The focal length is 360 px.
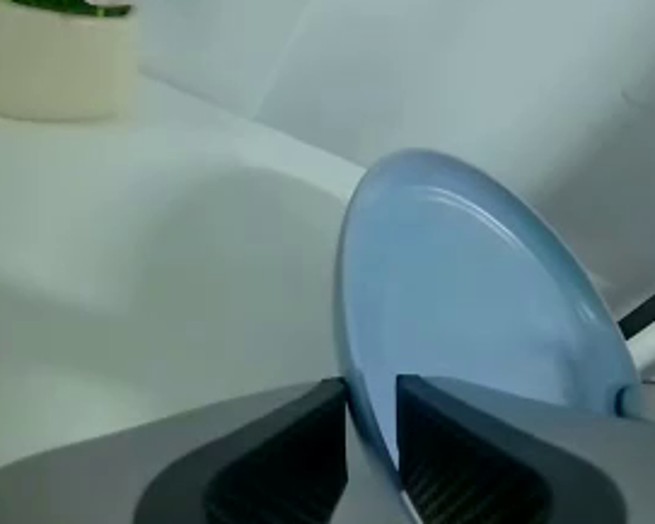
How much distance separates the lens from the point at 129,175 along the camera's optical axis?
231mm

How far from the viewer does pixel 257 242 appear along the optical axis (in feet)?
0.837

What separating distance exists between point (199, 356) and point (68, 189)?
0.423 feet

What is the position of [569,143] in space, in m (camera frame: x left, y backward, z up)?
(-0.463, -0.584, 0.218)

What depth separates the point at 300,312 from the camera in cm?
23.8

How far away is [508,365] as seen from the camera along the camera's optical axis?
17.7cm

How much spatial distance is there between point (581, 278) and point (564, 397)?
0.277 ft

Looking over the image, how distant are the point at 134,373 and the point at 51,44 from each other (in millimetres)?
197

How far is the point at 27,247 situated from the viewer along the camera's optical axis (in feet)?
0.551

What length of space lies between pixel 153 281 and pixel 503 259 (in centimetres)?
20.4

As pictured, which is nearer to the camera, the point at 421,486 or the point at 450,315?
the point at 421,486

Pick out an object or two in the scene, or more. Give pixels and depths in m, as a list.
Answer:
- blue plate [465,303]: 0.177 m

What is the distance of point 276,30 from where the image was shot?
280 mm

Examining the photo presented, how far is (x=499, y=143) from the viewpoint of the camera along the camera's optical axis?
587 millimetres

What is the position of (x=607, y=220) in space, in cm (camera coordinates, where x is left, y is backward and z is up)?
(-69.2, -75.1, 8.2)

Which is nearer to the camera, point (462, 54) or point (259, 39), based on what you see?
point (259, 39)

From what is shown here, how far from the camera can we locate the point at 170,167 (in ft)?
0.832

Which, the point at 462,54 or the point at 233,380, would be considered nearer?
the point at 233,380
